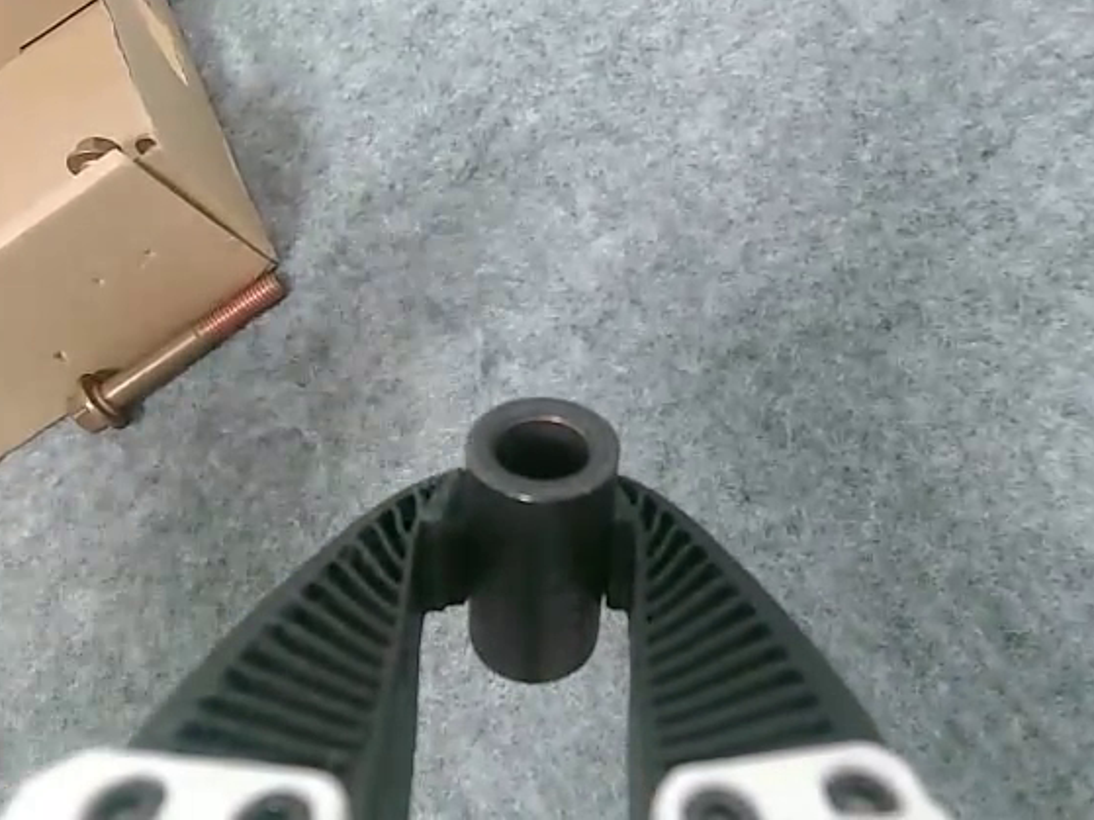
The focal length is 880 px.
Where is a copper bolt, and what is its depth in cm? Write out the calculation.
Pixel: (108, 394)
Endpoints: (73, 418), (269, 308)
Size in the image = sqrt((269 - 73)^2 + (418 - 308)^2) = 225 px
Physical size ≈ 6.8 cm
Depth = focal length * physical size / size in the image = 880 * 6.8 / 225 = 26.6 cm
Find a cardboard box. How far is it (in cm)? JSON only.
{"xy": [73, 273], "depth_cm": 25.6}
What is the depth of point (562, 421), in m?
0.12
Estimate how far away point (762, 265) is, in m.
0.24
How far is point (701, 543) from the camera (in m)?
0.11
